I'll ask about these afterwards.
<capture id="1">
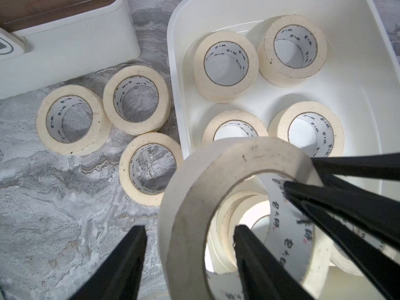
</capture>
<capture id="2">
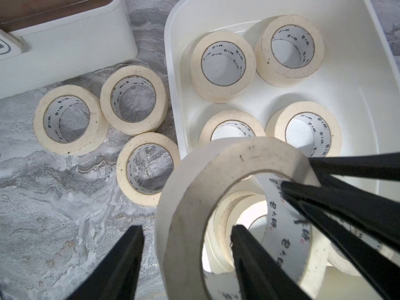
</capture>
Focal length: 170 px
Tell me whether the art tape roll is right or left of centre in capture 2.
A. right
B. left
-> A. right
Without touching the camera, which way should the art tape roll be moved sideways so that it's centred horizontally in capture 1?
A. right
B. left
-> B. left
